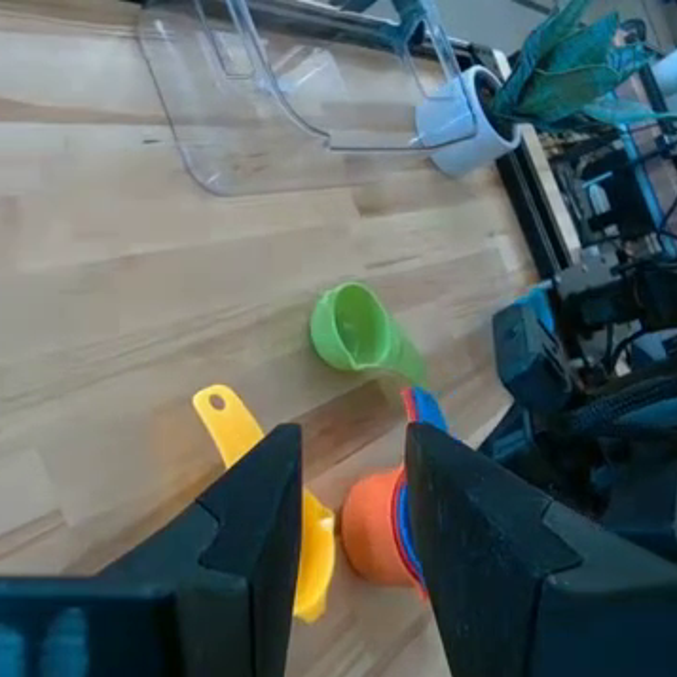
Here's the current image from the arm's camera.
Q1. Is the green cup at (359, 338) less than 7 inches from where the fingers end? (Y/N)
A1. N.

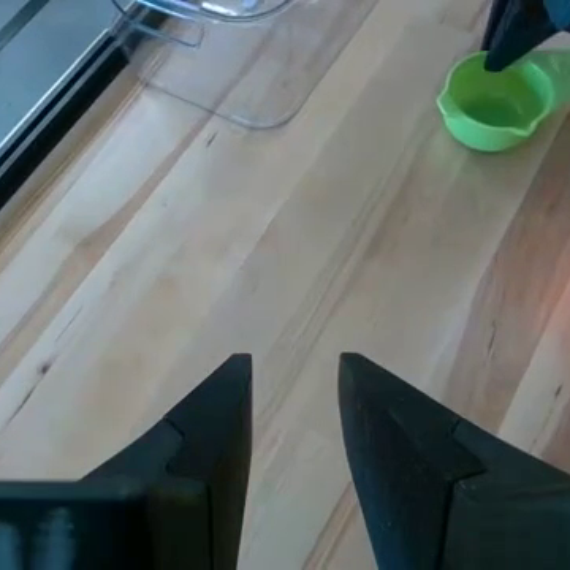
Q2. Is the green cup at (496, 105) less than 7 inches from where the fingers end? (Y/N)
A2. N.

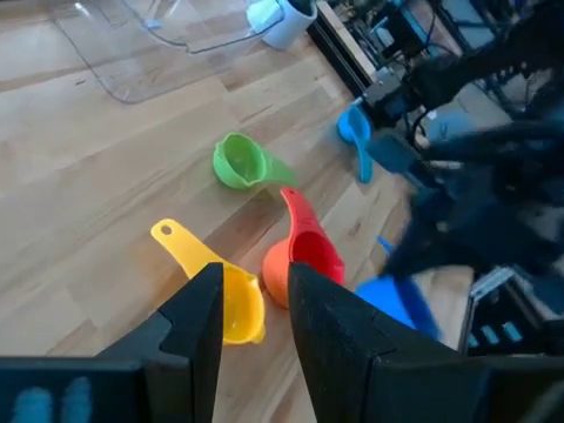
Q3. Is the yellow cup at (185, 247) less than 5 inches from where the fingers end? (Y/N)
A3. N.

